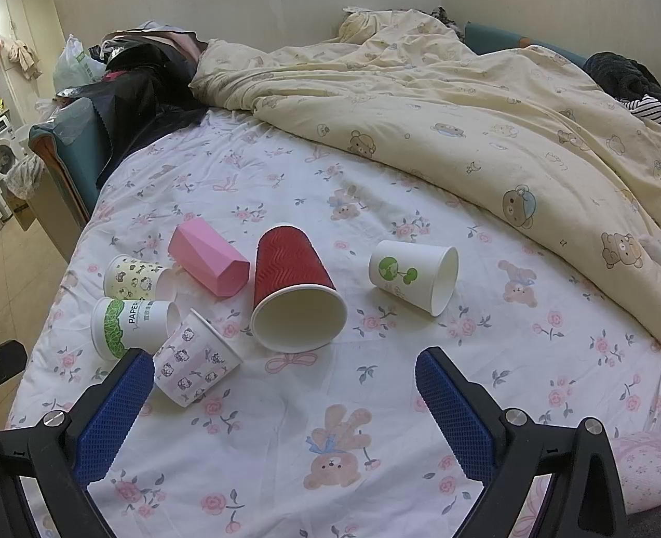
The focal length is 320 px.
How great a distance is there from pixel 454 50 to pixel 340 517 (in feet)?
3.980

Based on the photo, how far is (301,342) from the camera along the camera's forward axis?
0.304 m

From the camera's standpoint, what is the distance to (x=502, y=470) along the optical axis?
0.054m

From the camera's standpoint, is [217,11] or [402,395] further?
[217,11]

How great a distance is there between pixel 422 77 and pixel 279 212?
0.602 m

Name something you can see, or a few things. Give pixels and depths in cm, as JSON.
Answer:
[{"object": "yellow cartoon cup", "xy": [136, 278], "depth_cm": 30.4}, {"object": "pink cartoon cup", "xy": [196, 361], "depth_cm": 24.0}, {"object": "pink faceted cup", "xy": [209, 260], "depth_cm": 33.2}, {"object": "cream bear-print duvet", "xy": [479, 122], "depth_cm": 49.7}, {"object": "red ribbed cup", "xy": [291, 279], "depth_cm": 26.5}, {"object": "green tree logo", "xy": [414, 275], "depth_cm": 29.9}]

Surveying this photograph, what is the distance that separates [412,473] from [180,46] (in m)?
1.428

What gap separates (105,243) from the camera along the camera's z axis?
416 mm

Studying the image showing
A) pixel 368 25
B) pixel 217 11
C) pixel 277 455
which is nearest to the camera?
pixel 277 455

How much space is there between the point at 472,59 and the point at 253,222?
0.811 meters

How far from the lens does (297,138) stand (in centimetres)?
64.3

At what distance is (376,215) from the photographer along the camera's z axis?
442 mm

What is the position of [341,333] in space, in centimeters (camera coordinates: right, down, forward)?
(1.2, 6.5, 31.8)

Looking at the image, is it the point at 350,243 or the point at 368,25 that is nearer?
the point at 350,243

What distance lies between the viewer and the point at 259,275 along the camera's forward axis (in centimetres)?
29.9

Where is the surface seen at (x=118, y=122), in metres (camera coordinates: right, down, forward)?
(-0.497, -0.354, 0.582)

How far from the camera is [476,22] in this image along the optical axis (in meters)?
1.085

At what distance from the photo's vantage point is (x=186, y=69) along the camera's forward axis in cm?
93.5
